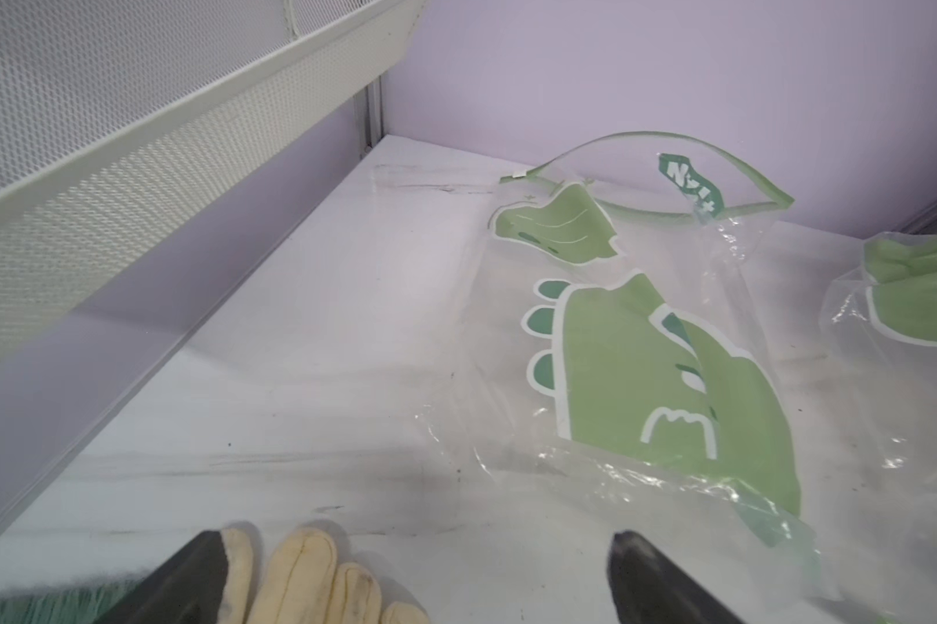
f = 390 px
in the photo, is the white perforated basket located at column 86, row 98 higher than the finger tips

yes

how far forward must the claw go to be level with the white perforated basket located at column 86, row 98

0.176 meters

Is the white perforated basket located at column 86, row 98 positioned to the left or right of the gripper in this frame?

left

